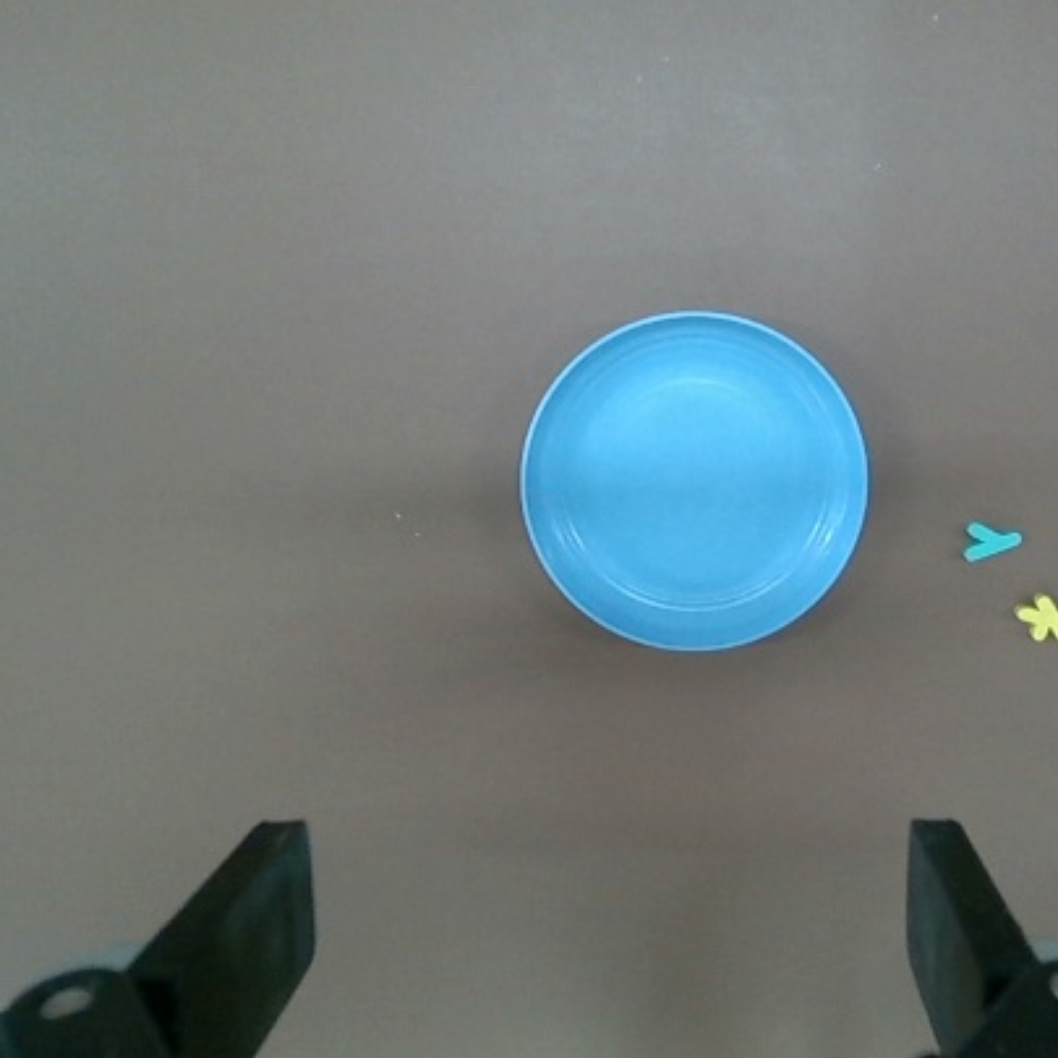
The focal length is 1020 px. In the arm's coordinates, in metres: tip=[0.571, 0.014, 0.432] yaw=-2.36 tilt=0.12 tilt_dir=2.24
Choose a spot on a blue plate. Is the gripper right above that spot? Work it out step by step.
Blue plate: pixel (696, 450)
Where the gripper would land: (669, 412)
Gap right in the image ≈ 0.015 m
Gap up in the image ≈ -0.023 m
Image right, in the arm's axes = (cos(yaw), sin(yaw)) = (cos(-2.36), sin(-2.36)) = (-0.710, -0.704)
Image up, in the arm's axes = (-sin(yaw), cos(yaw)) = (0.704, -0.710)
Move = gap right × image right + gap up × image up = 0.015 × (-0.710, -0.704) + (-0.023) × (0.704, -0.710) = (-0.027, 0.006) m
Target = tip + move = (0.571, 0.014) + (-0.027, 0.006) = (0.544, 0.020) m
Distance to move = √((-0.027)² + 0.006²) = 0.028 m
Lined up (within 0.02 m)? 0.028 ≥ 0.02, so no
